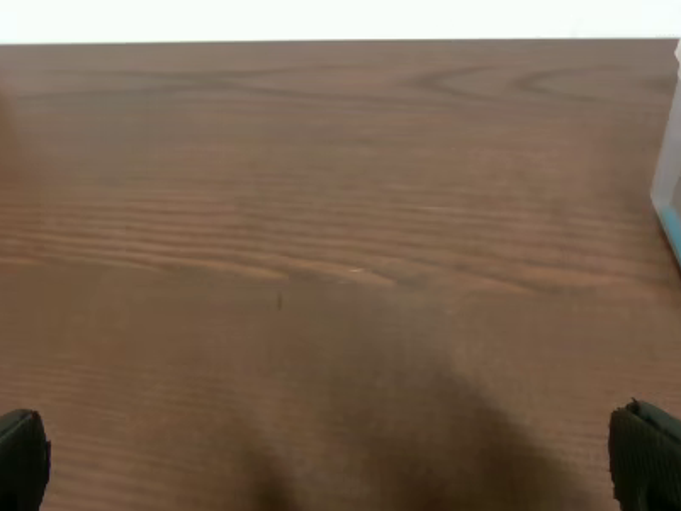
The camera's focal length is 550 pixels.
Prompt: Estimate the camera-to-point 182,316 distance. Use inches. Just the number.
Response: 11.8

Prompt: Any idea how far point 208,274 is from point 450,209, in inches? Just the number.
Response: 6.1

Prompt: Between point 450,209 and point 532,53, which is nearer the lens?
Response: point 450,209

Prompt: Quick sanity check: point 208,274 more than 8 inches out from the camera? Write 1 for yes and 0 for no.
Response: 1

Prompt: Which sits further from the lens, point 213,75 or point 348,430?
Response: point 213,75

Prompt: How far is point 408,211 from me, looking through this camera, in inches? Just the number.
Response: 13.9

